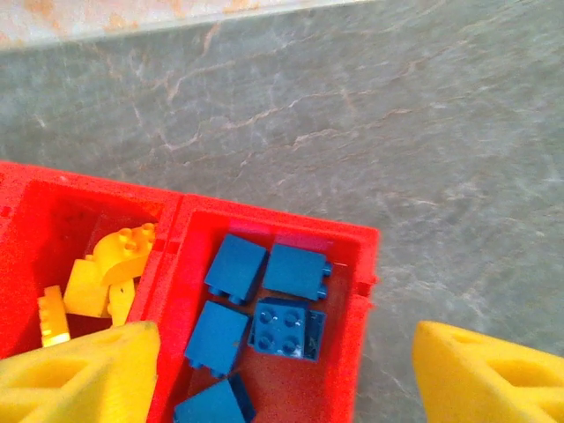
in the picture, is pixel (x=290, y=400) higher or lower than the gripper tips lower
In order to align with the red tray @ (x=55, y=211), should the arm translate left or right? left
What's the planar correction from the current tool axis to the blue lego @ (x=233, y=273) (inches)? left: 1.4 in / down: 2.8 in
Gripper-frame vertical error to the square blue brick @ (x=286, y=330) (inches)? down: 3.5 in
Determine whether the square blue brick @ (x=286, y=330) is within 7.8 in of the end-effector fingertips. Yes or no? yes
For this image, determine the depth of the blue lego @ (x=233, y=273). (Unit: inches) 9.4 in
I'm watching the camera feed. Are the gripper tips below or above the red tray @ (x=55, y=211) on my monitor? below
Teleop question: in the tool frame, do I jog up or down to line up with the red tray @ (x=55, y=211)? down
